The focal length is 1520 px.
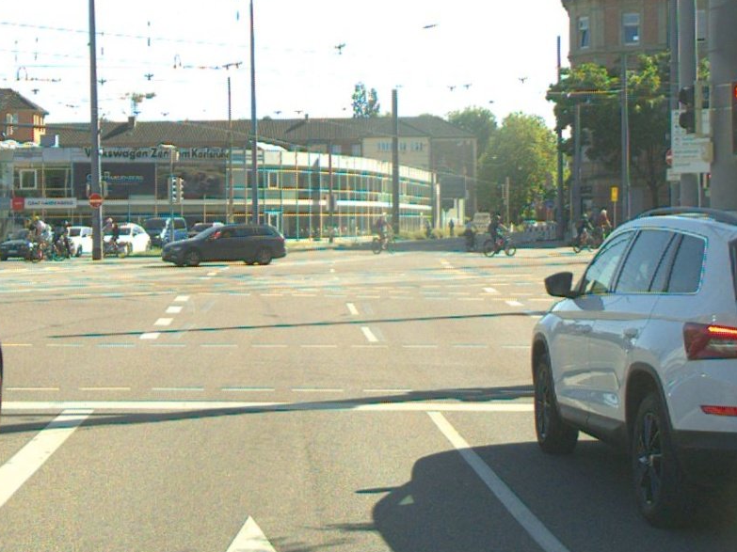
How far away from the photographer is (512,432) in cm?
1217

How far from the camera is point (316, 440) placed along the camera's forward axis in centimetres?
1142

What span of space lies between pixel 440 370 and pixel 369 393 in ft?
9.15

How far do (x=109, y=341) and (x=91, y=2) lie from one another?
4517cm

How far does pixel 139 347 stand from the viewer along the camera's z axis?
20.3 metres

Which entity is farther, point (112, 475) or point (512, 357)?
point (512, 357)

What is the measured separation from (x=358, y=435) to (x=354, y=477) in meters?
1.93

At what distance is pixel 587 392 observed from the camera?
1009 cm

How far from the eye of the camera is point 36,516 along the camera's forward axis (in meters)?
8.14

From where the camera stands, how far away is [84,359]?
709 inches

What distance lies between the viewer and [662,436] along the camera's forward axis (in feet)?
26.4

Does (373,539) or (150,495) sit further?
(150,495)

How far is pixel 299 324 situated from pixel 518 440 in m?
13.5

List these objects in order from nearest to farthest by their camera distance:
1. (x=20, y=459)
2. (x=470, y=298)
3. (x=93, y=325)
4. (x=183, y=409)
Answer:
1. (x=20, y=459)
2. (x=183, y=409)
3. (x=93, y=325)
4. (x=470, y=298)

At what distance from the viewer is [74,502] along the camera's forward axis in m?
8.63

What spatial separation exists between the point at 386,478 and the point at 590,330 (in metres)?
1.57

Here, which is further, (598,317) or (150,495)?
(598,317)

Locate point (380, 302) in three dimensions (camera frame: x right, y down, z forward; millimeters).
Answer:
(229, 507, 31031)

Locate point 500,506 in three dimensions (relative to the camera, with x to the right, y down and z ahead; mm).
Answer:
(745, 1258, 8916)

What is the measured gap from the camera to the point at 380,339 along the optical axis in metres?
22.0

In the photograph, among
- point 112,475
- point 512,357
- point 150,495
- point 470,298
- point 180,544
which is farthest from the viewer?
point 470,298

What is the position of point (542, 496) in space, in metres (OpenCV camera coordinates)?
(1.02, 1.25, 9.28)

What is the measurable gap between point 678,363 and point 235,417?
5.41 meters
